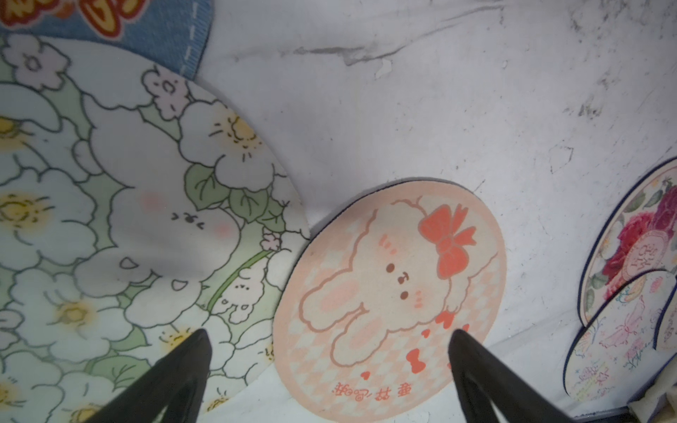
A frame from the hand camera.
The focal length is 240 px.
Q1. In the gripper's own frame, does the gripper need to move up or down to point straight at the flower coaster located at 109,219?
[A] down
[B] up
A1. [B] up

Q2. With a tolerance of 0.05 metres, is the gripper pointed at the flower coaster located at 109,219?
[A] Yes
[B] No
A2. [B] No

